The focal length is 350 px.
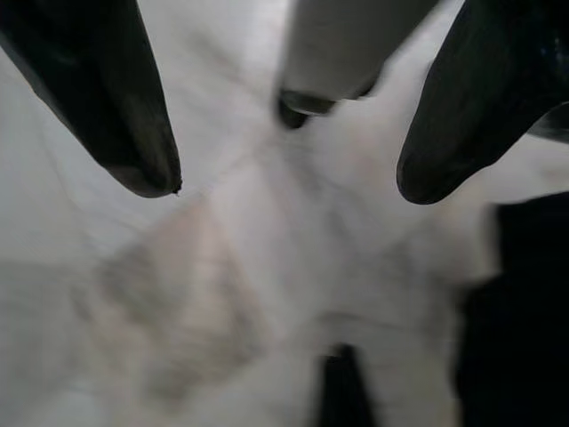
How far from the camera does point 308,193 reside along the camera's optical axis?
62.1 cm

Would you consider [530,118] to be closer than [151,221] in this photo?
Yes

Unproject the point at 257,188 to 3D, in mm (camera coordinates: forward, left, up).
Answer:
(618, 46, 55)

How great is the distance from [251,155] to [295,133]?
0.086 metres

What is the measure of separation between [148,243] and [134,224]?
4.0 cm

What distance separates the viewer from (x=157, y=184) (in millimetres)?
90

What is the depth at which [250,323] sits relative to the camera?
0.644 metres

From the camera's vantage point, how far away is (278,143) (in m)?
0.614

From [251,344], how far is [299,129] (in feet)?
1.305

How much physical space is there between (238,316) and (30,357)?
1.593 feet

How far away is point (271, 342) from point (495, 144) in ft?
2.084

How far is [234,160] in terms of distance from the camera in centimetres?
61.3

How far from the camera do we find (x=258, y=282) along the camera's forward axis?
0.633 metres

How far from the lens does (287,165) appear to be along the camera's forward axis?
616 mm

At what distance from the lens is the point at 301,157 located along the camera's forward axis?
61.7 centimetres

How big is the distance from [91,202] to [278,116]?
1.174ft

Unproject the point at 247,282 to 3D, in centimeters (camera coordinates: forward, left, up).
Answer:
(63.2, 6.4, -11.1)

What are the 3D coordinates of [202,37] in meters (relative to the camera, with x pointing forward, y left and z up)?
(0.595, 0.137, 0.308)

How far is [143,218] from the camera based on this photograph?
61.6cm

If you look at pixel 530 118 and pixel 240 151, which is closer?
pixel 530 118
